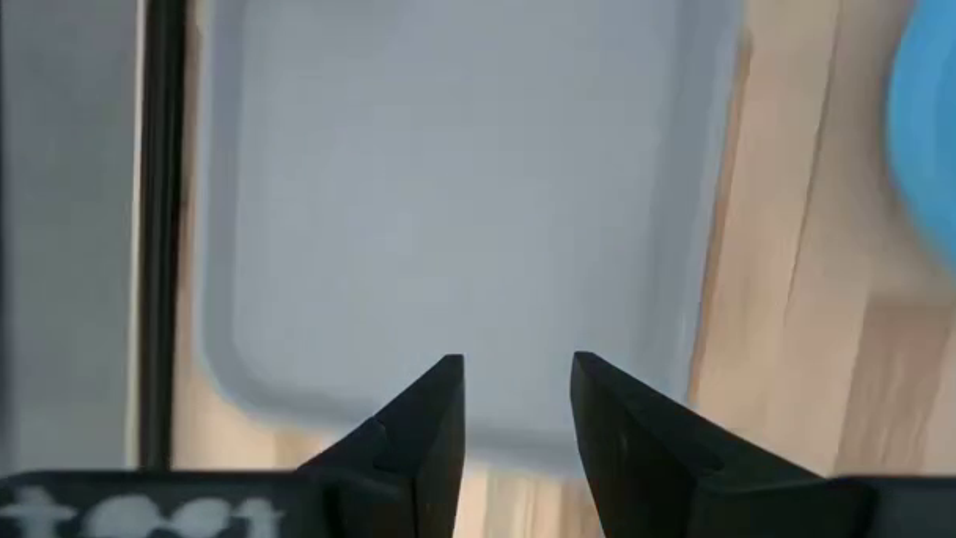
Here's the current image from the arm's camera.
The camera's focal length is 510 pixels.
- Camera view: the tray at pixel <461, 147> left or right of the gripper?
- Left
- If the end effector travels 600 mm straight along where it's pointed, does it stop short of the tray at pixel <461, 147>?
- No
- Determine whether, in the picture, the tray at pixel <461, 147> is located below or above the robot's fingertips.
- Above
